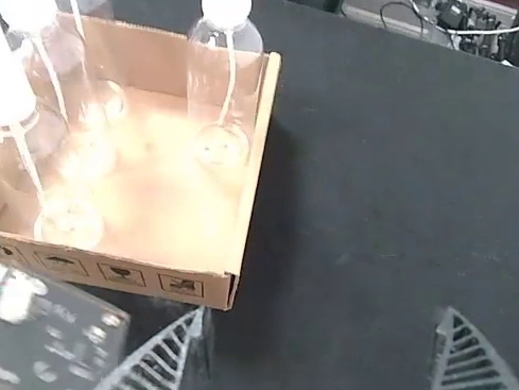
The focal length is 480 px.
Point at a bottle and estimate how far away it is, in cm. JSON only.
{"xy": [224, 41], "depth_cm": 26.0}
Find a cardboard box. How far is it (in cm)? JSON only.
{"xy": [177, 217], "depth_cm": 30.3}
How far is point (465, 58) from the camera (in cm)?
39.4
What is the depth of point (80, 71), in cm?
26.8
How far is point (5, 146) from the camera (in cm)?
21.1
